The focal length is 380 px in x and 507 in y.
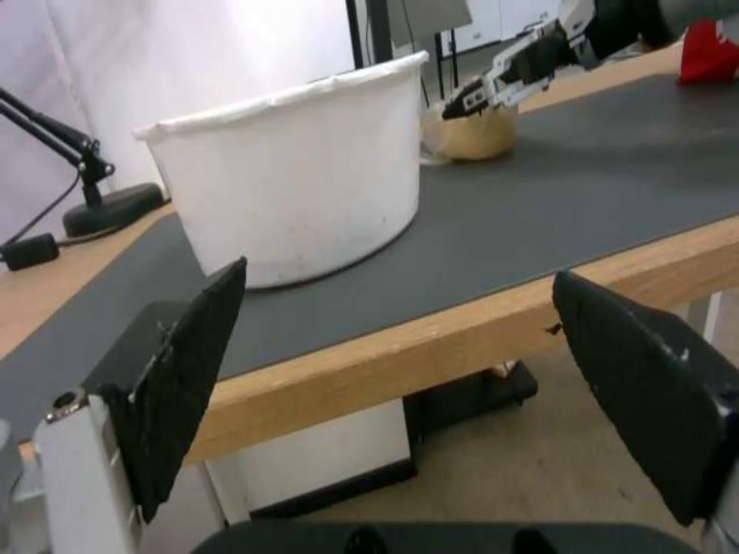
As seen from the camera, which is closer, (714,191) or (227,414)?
(227,414)

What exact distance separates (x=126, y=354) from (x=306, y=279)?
7.52 inches

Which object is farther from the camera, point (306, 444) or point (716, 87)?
point (306, 444)

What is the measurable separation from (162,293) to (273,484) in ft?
2.952

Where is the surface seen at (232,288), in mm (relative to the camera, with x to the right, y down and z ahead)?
(-42, 2, 116)

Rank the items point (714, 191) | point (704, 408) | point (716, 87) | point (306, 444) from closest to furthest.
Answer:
point (704, 408)
point (714, 191)
point (716, 87)
point (306, 444)

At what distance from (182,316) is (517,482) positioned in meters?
1.128

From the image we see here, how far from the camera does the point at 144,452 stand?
7.6cm

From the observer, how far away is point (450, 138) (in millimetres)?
413

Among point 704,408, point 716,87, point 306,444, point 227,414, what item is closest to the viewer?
point 704,408

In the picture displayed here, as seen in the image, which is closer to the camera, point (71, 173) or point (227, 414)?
point (227, 414)

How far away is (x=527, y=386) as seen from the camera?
4.028 ft

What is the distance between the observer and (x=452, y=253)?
0.264 meters

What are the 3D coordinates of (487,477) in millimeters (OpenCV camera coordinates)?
(339, 427, 1065)

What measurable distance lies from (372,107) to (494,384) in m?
1.160

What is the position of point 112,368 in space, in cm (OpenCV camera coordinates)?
(-5.6, 1.5, 8.0)

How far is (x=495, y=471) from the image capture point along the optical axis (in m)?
1.073

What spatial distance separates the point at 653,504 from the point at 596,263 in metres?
1.001

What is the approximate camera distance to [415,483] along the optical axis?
1.103m

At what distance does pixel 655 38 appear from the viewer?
0.298m

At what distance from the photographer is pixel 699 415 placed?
0.232 feet

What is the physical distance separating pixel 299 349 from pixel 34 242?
0.492 metres

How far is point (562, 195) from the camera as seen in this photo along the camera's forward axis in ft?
0.980
